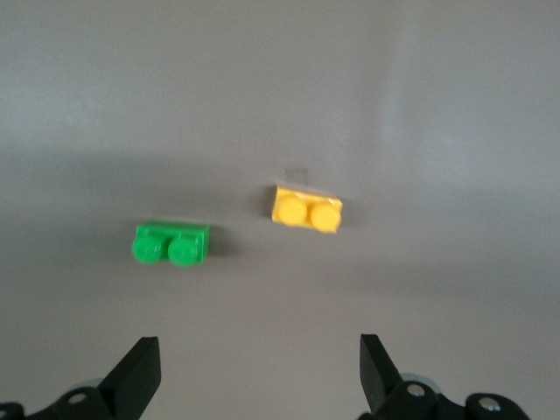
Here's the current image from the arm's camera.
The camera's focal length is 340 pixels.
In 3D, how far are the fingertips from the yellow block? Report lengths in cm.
16.4 cm, roughly.

